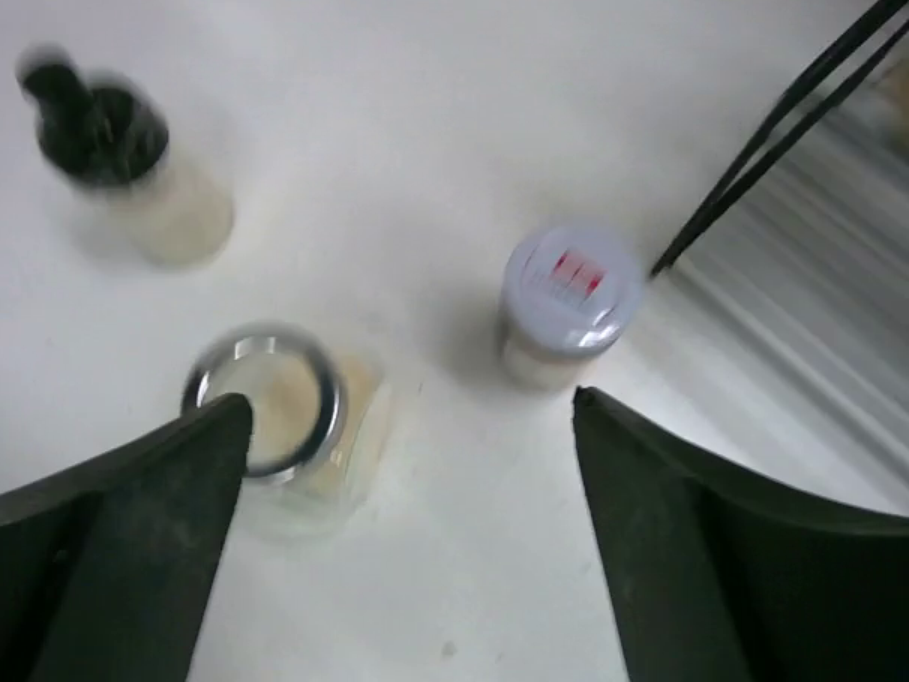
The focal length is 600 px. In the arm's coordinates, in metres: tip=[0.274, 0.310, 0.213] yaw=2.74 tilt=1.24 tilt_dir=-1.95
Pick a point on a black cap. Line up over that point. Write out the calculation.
Black cap: pixel (104, 135)
Spot straight below the gripper: (441, 484)
Offset right in the image ≈ -0.156 m
Offset up in the image ≈ 0.152 m
Image right, in the arm's axes = (cos(yaw), sin(yaw)) = (cos(2.74), sin(2.74)) = (-0.920, 0.391)
Image up, in the arm's axes = (-sin(yaw), cos(yaw)) = (-0.391, -0.920)
Move = offset right · image right + offset up · image up = -0.156 · (-0.920, 0.391) + 0.152 · (-0.391, -0.920) = (0.084, -0.201) m
Goal = tip + move = (0.274, 0.310) + (0.084, -0.201) = (0.358, 0.109) m
Length of the move = √(0.084² + (-0.201)²) = 0.218 m
Lined up before the move (within 0.02 m)? 0.218 ≥ 0.02, so no
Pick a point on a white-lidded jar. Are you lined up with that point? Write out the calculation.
White-lidded jar: pixel (573, 278)
Spot straight below the gripper: (441, 484)
Offset right in the image ≈ 0.064 m
Offset up in the image ≈ 0.078 m
Image right, in the arm's axes = (cos(yaw), sin(yaw)) = (cos(2.74), sin(2.74)) = (-0.920, 0.391)
Image up, in the arm's axes = (-sin(yaw), cos(yaw)) = (-0.391, -0.920)
Move = offset right · image right + offset up · image up = 0.064 · (-0.920, 0.391) + 0.078 · (-0.391, -0.920) = (-0.089, -0.047) m
Goal = tip + move = (0.274, 0.310) + (-0.089, -0.047) = (0.185, 0.263) m
Length of the move = √((-0.089)² + (-0.047)²) = 0.101 m
Lined up (within 0.02 m)? 0.101 ≥ 0.02, so no
